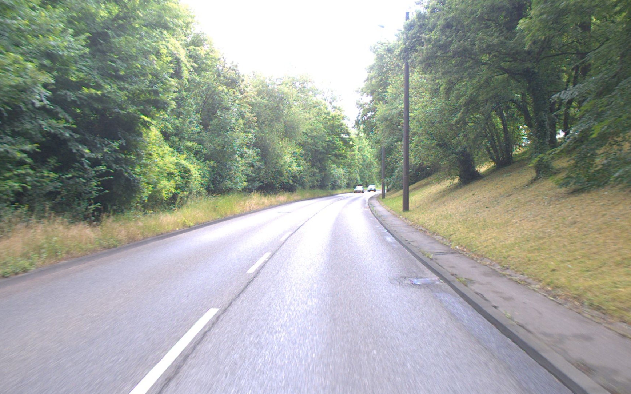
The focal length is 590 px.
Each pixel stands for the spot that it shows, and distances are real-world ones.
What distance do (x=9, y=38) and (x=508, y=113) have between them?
24.3 m

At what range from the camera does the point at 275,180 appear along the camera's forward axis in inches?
1960

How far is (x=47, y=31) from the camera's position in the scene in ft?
32.2

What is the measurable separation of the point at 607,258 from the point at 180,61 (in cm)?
2278

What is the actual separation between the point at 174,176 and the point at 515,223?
14041mm

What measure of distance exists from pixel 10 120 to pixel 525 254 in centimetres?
1024

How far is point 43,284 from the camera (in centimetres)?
894

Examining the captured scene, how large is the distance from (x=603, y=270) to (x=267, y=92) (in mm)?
37624

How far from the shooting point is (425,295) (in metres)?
8.41

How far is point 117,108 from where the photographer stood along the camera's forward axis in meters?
13.5

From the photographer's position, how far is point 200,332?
20.4 feet

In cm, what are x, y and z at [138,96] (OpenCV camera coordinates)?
(-479, -259, 1598)

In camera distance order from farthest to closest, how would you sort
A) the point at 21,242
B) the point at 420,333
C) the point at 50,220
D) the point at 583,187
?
1. the point at 583,187
2. the point at 50,220
3. the point at 21,242
4. the point at 420,333

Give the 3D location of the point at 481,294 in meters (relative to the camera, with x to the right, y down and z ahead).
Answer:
(2.25, 1.25, 7.91)

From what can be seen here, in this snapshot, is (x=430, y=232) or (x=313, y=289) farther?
(x=430, y=232)

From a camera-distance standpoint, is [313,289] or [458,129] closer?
[313,289]

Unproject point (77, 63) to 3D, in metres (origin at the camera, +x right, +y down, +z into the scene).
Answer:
(-5.03, -2.70, 12.51)

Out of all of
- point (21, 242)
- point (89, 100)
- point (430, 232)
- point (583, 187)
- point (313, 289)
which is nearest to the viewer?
point (313, 289)

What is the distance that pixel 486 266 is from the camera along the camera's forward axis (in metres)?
10.4

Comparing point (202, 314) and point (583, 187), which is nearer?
point (202, 314)

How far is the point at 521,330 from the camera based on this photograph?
234 inches

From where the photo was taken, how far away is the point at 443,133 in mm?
31842

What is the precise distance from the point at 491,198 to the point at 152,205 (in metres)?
12.0
